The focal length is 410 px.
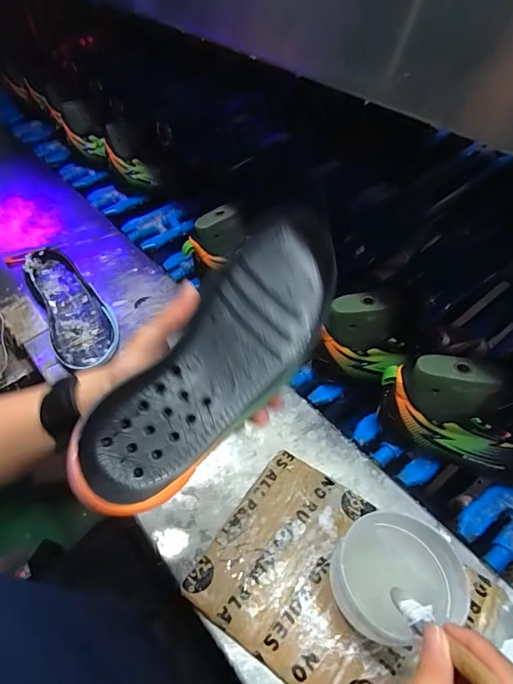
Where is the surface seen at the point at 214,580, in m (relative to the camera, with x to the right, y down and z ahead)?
(-0.040, 0.225, 0.367)

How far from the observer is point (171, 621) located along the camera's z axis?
400 mm

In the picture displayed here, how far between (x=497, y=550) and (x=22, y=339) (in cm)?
63.9

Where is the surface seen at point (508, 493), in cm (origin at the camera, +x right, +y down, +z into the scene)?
(27.6, 17.1, 48.0)

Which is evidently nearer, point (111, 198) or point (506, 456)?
point (506, 456)

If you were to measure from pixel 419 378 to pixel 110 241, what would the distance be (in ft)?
1.764

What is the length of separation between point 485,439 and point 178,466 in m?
0.351

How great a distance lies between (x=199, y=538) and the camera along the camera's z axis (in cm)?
40.4

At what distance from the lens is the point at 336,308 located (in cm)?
48.3

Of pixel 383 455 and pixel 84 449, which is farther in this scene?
pixel 383 455

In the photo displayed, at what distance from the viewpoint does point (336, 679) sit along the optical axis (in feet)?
1.085

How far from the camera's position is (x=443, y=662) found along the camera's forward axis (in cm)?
23.6

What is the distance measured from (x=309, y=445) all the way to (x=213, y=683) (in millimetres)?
254

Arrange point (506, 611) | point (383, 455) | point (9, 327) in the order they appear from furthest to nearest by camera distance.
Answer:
1. point (9, 327)
2. point (383, 455)
3. point (506, 611)

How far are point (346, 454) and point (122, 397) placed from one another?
0.297 metres

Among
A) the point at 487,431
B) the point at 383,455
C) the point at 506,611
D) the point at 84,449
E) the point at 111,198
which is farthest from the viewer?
the point at 111,198

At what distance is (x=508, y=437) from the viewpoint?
0.453 m

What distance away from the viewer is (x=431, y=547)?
34.8 centimetres

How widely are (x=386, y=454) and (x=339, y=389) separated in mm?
103

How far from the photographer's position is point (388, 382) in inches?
18.23

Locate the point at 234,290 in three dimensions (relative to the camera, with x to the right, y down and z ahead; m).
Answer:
(-0.018, -0.036, 0.304)

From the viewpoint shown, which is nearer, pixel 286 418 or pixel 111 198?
pixel 286 418

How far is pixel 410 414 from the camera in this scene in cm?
45.9
